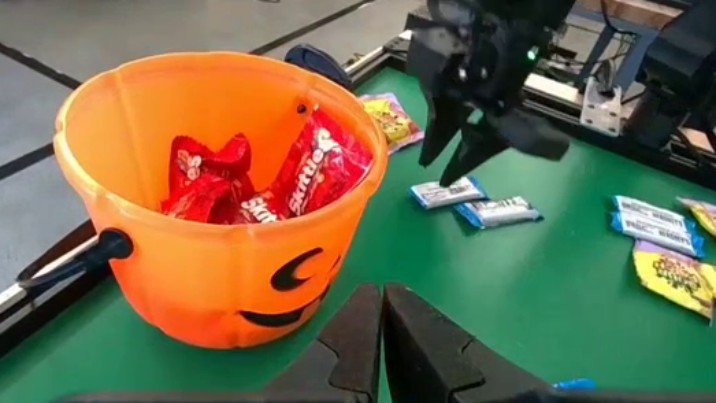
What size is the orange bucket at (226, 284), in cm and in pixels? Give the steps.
True size: about 19.3 cm
Opposite edges: (173, 53), (306, 319)
Apparent size = sqrt((306 - 173)^2 + (319 - 53)^2) = 297 px
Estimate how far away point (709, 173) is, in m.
0.547
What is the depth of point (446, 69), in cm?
33.2
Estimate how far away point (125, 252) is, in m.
0.206
